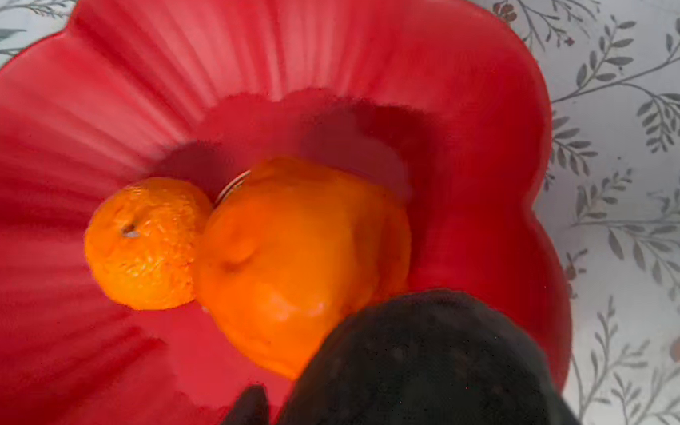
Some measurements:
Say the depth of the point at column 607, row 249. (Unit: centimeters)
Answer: Approx. 21.2 cm
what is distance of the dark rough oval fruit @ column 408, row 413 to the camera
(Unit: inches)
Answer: Approx. 3.1 in
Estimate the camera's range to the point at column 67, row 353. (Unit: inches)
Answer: Approx. 10.0 in
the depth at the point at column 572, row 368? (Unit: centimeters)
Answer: Approx. 21.1 cm
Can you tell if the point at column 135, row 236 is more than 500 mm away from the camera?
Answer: No
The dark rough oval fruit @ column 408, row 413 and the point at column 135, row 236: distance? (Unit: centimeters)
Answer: Approx. 17.1 cm
